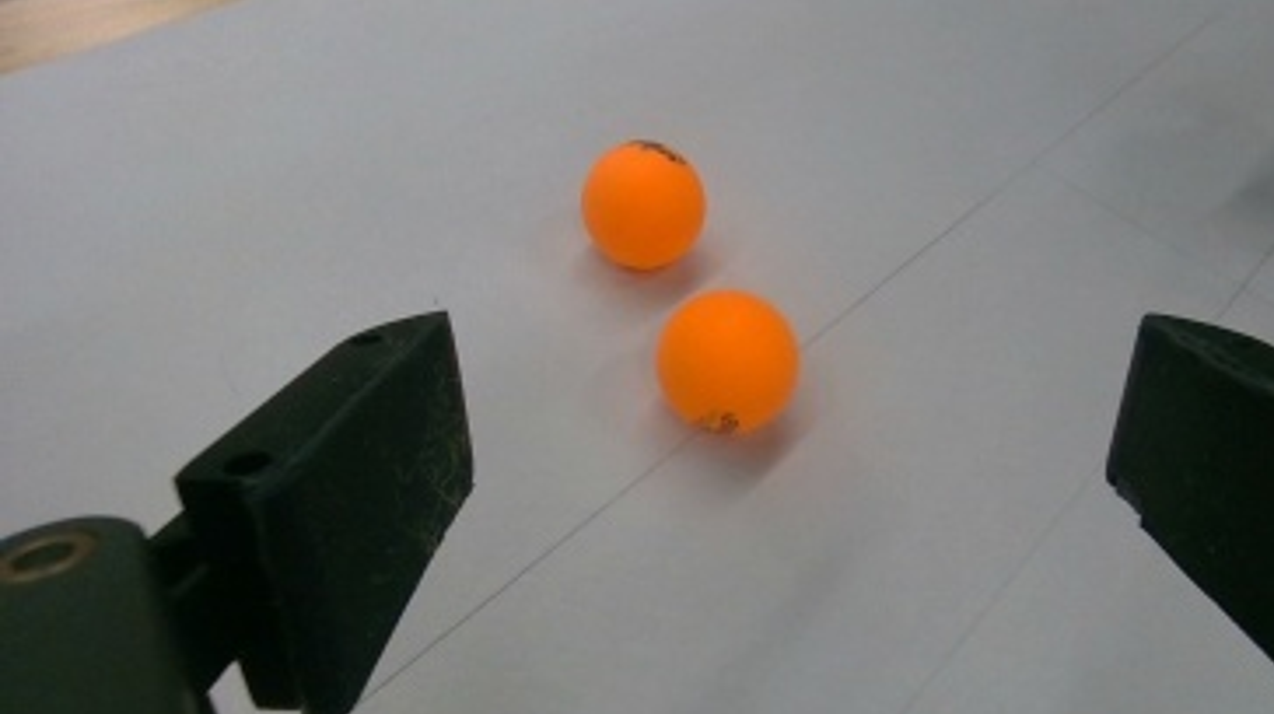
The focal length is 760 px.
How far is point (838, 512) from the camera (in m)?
0.21
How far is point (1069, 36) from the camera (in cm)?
37.0
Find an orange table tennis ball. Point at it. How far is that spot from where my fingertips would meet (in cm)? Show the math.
Where the fingertips would meet: at (774, 383), depth ≈ 10.8 cm
Orange table tennis ball: at (642, 194), depth ≈ 23.1 cm
Ahead = object depth - fingertip depth = 23.1 - 10.8 = 12.3 cm
Right of the fingertips ≈ -3.5 cm
Down from the fingertips ≈ -6.3 cm
Straight-line distance = √(ahead² + right² + down²) = √(12.3² + (-3.5)² + (-6.3)²) = 14.3 cm
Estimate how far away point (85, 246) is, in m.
0.25
